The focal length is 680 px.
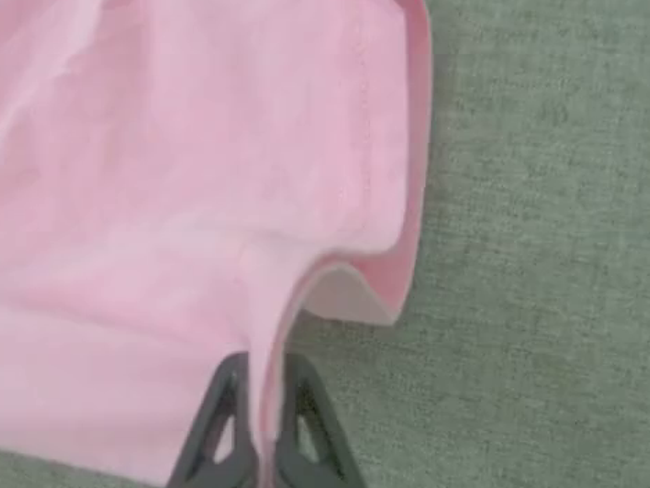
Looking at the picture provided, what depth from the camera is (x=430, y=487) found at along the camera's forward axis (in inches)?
6.52

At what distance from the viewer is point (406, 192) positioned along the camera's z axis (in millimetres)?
174

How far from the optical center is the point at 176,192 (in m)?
0.188

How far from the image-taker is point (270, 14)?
0.629 feet

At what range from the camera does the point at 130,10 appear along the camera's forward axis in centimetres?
20.3

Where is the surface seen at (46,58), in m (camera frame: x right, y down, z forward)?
(-0.082, -0.054, 0.205)

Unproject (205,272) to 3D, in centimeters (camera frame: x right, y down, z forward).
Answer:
(-3.0, 0.7, 17.0)

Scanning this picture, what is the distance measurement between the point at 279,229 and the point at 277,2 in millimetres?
62

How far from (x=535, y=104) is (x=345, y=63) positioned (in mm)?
48

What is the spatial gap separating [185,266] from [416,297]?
59 mm

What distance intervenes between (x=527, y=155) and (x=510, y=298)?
35 millimetres

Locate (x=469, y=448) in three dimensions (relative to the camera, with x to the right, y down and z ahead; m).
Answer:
(0.035, 0.050, 0.165)

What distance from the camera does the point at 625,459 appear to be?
157mm

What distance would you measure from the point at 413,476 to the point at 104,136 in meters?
0.126

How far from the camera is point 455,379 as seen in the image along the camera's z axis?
0.551 feet

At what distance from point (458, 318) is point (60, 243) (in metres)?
0.111

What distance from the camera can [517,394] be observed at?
0.164 meters

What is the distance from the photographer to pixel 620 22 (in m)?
0.176
